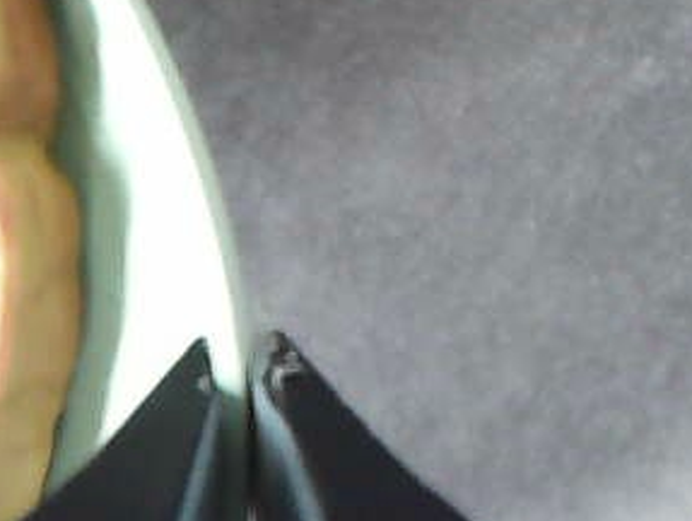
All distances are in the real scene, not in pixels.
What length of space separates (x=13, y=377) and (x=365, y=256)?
0.417ft

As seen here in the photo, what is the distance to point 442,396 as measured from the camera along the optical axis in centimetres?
25.8

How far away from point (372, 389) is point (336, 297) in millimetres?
23

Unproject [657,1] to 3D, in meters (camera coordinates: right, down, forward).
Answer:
(0.069, -0.058, 0.245)

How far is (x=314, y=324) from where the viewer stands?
10.53 inches

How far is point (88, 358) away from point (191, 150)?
59 millimetres

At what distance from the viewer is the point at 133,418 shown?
0.107 m

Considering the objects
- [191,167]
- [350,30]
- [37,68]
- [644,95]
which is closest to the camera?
[191,167]

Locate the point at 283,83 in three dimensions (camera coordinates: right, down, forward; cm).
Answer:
(-1.6, -4.5, 27.5)

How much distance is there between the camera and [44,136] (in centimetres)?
15.2

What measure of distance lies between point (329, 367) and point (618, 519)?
0.071 metres

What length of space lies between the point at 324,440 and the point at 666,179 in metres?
0.160

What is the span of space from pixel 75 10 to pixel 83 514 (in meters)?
0.080

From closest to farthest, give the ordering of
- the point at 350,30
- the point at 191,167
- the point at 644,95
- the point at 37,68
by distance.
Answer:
the point at 191,167 < the point at 37,68 < the point at 644,95 < the point at 350,30

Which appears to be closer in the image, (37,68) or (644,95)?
(37,68)

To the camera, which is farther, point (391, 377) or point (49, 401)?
point (391, 377)

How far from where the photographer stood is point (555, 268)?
251mm

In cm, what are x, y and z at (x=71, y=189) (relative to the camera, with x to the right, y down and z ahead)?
(-4.0, -1.0, 15.5)

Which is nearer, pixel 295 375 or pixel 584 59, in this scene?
pixel 295 375

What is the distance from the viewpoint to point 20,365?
0.150 m

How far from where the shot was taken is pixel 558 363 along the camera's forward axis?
250mm

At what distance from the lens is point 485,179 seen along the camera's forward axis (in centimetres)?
25.6

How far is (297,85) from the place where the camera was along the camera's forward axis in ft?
0.900
